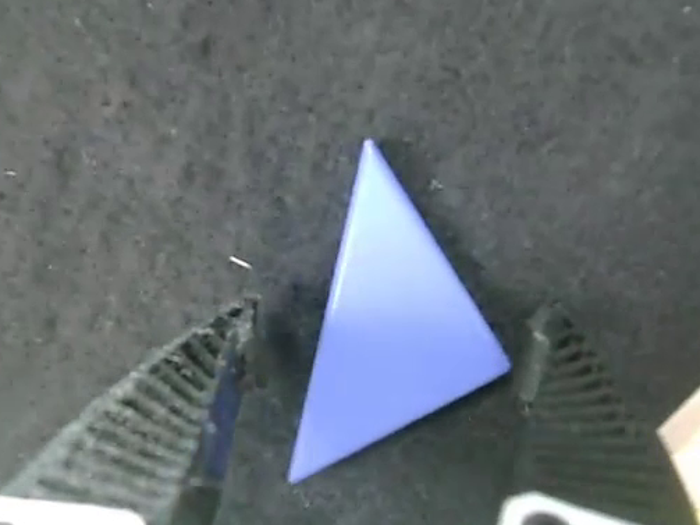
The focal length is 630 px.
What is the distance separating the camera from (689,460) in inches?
4.94

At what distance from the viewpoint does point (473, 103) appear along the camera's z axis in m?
0.125

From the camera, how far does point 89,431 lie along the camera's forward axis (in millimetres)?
89

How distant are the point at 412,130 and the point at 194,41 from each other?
1.94 inches

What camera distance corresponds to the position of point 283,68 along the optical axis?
0.128 m

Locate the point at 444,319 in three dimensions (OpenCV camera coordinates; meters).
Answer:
(0.018, 0.011, 0.124)

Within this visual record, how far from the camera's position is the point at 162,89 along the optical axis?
0.431 ft

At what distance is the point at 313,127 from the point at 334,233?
0.022m

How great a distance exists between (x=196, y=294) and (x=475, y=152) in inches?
2.62

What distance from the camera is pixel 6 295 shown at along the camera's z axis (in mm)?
144

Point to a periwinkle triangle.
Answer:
(390, 340)

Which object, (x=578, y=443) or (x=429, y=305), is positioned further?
(x=429, y=305)

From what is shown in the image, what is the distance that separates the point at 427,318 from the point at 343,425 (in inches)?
1.09

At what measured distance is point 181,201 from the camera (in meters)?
0.135

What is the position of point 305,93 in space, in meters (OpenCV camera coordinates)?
(-0.009, -0.035, 0.128)

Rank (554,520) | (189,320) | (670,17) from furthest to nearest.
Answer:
(189,320)
(670,17)
(554,520)

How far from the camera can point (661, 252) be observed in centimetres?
12.6

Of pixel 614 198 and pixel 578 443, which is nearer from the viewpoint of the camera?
pixel 578 443
